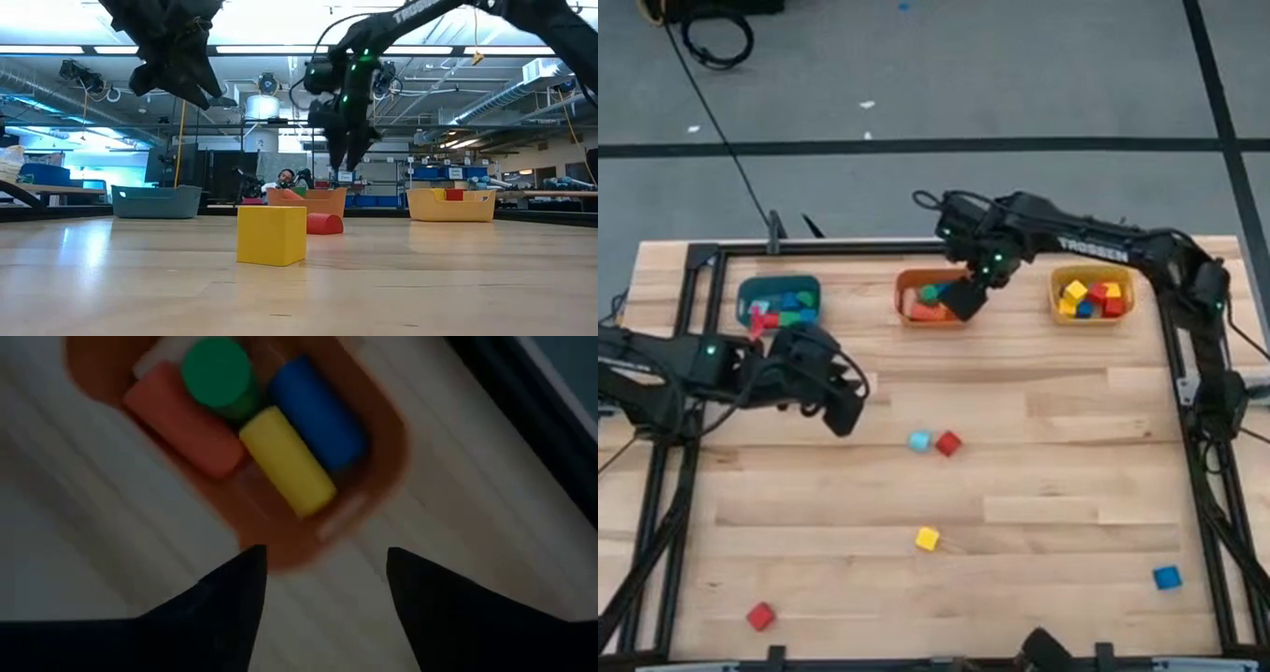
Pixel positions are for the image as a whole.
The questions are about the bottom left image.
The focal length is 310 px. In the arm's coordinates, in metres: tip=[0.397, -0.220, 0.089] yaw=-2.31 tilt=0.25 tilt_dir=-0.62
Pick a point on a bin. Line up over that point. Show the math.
Bin: at (375, 476)
Where the gripper would land: (325, 532)
Gap right in the image ≈ 0.026 m
Gap up in the image ≈ 0.028 m
Image right, in the arm's axes = (cos(yaw), sin(yaw)) = (cos(-2.31), sin(-2.31)) = (-0.674, -0.739)
Image up, in the arm's axes = (-sin(yaw), cos(yaw)) = (0.739, -0.674)
Move = gap right * image right + gap up * image up = 0.026 * (-0.674, -0.739) + 0.028 * (0.739, -0.674) = (0.003, -0.038) m
Target = tip + move = (0.397, -0.220) + (0.003, -0.038) = (0.400, -0.258) m
Length of the move = sqrt(0.003^2 + (-0.038)^2) = 0.038 m
Lined up already (within 0.02 m)? 0.038 >= 0.02, so no
